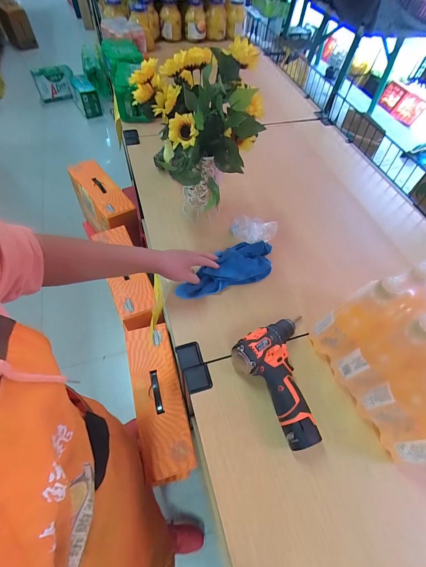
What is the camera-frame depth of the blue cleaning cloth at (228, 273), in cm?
63.2
